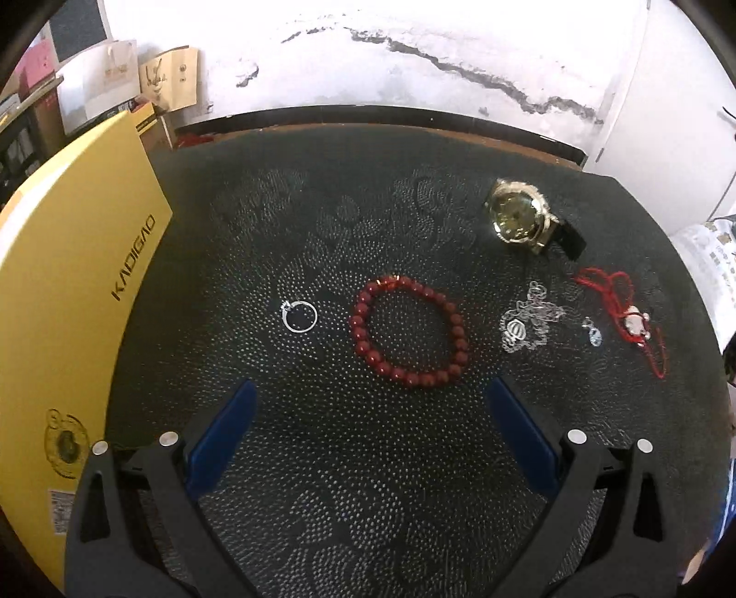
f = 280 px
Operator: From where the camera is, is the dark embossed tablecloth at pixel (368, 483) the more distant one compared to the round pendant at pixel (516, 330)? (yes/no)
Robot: No.
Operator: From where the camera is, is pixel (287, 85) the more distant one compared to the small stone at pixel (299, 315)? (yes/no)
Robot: Yes.
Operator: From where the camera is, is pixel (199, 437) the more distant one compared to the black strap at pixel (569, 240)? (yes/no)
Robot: No.
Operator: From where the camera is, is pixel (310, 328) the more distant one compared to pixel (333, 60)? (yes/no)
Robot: No.
